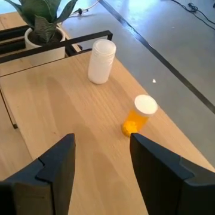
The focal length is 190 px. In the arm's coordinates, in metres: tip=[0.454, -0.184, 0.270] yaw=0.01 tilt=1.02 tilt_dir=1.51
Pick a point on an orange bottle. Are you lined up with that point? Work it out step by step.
Orange bottle: pixel (138, 115)
Spot straight below the gripper: (84, 195)
Error right in the image ≈ 0.055 m
Error up in the image ≈ 0.072 m
Image right, in the arm's axes = (cos(yaw), sin(yaw)) = (cos(0.01), sin(0.01)) = (1.000, 0.010)
Image up, in the arm's axes = (-sin(yaw), cos(yaw)) = (-0.010, 1.000)
Move = error right × image right + error up × image up = 0.055 × (1.000, 0.010) + 0.072 × (-0.010, 1.000) = (0.054, 0.073) m
Goal = tip + move = (0.454, -0.184) + (0.054, 0.073) = (0.508, -0.111) m
Distance to move = √(0.054² + 0.073²) = 0.091 m
Lined up (within 0.02 m)? 0.091 ≥ 0.02, so no
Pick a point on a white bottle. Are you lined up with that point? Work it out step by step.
White bottle: pixel (101, 61)
Spot straight below the gripper: (84, 195)
Error right in the image ≈ 0.017 m
Error up in the image ≈ 0.163 m
Image right, in the arm's axes = (cos(yaw), sin(yaw)) = (cos(0.01), sin(0.01)) = (1.000, 0.010)
Image up, in the arm's axes = (-sin(yaw), cos(yaw)) = (-0.010, 1.000)
Move = error right × image right + error up × image up = 0.017 × (1.000, 0.010) + 0.163 × (-0.010, 1.000) = (0.015, 0.163) m
Goal = tip + move = (0.454, -0.184) + (0.015, 0.163) = (0.469, -0.021) m
Distance to move = √(0.015² + 0.163²) = 0.164 m
Lined up (within 0.02 m)? 0.164 ≥ 0.02, so no
